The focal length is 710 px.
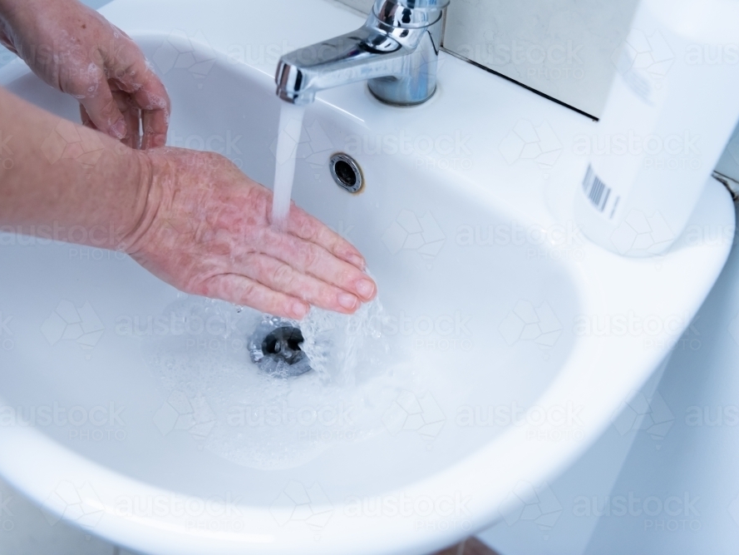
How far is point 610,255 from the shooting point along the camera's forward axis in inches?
16.6

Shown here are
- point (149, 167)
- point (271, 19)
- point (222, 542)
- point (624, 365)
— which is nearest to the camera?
point (222, 542)

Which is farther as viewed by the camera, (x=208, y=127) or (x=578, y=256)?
(x=208, y=127)

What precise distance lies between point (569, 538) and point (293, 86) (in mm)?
579

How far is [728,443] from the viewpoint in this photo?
495 millimetres

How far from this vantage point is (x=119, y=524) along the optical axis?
12.9 inches

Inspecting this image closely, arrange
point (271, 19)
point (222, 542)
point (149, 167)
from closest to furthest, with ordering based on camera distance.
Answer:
point (222, 542)
point (149, 167)
point (271, 19)

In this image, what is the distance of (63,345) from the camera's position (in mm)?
479

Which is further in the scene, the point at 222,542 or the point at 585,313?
the point at 585,313

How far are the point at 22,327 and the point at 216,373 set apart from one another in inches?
5.6

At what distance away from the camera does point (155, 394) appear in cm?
51

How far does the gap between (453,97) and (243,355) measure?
0.25m

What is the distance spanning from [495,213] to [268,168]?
0.70ft

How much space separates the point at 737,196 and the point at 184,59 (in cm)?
42

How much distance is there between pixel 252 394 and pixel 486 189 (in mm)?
230

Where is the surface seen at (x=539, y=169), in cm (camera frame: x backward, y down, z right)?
(-47, -7, 11)

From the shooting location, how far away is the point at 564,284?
427mm

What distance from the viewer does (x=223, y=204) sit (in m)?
0.50

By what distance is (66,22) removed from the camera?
1.60ft

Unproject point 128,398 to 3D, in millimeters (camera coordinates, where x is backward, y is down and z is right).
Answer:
(-490, 83, -166)

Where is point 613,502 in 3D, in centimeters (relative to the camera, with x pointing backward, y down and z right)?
(-66, 21, 23)

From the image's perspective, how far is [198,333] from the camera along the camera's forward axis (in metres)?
0.57

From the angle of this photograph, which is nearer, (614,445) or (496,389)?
(496,389)
